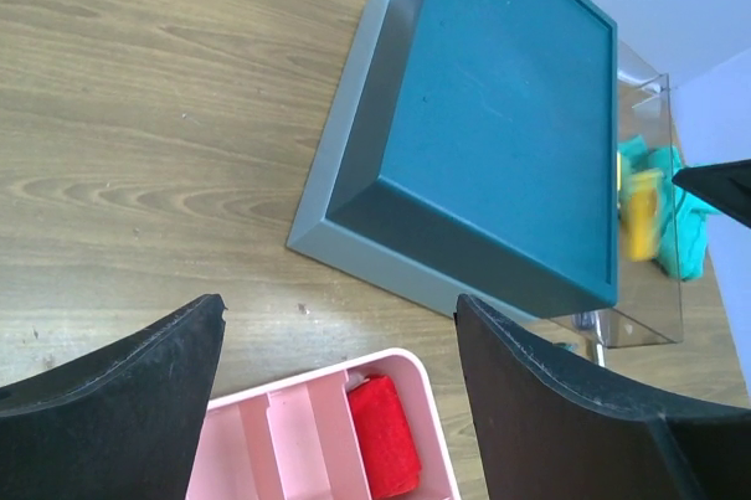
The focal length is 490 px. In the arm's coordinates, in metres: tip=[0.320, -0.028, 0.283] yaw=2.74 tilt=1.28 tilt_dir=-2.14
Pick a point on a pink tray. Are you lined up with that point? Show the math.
Pink tray: at (277, 463)
Where the gripper would land if it went straight down: (181, 376)
Offset right in the picture ≈ 0.059 m
Offset up in the picture ≈ -0.060 m
Picture right, in the arm's axes = (cos(yaw), sin(yaw)) = (cos(2.74), sin(2.74)) = (-0.920, 0.391)
Picture up, in the arm's axes = (-sin(yaw), cos(yaw)) = (-0.391, -0.920)
Move = offset right × picture right + offset up × picture up = 0.059 × (-0.920, 0.391) + (-0.060) × (-0.391, -0.920) = (-0.031, 0.078) m
Goal = tip + move = (0.320, -0.028) + (-0.031, 0.078) = (0.289, 0.050) m
Distance to move = √((-0.031)² + 0.078²) = 0.084 m
Lined up (within 0.02 m)? 0.084 ≥ 0.02, so no
